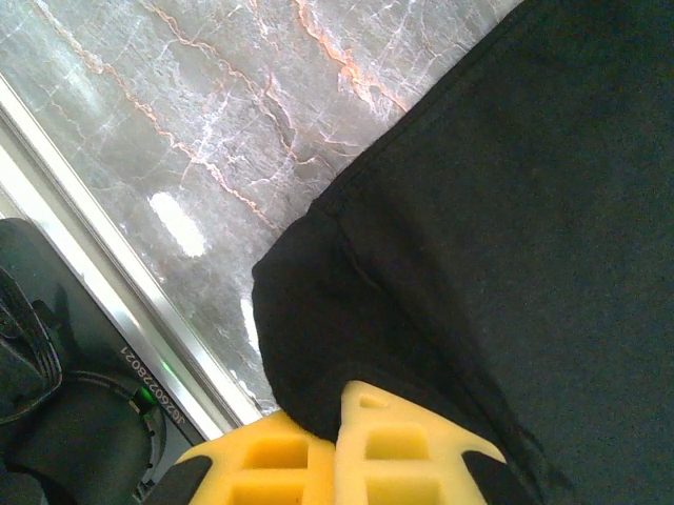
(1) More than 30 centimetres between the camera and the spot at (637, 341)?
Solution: Nope.
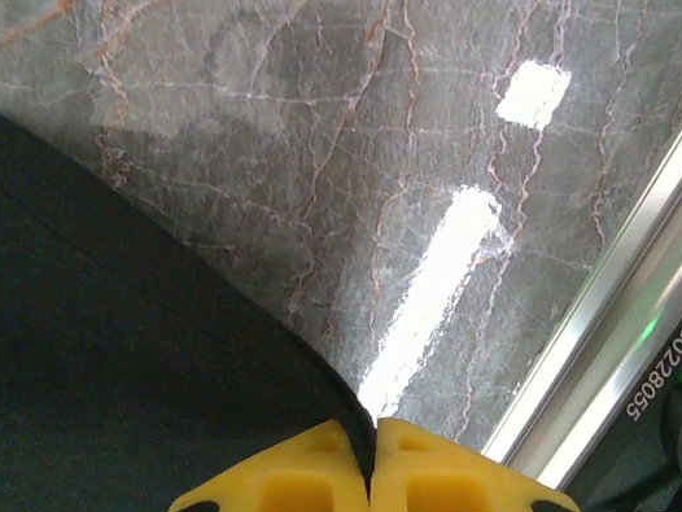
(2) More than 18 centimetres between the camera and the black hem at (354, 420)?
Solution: Nope.
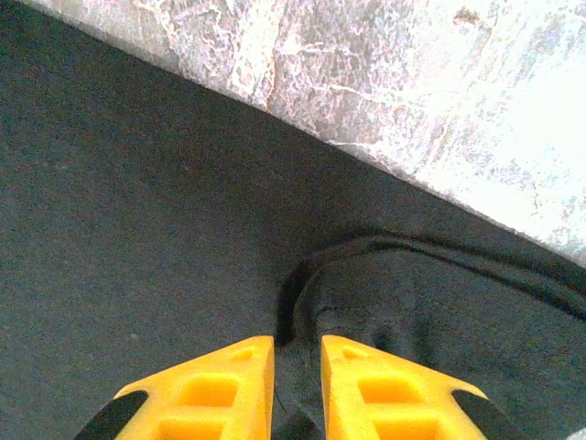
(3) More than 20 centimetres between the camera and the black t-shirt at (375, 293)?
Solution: Nope.
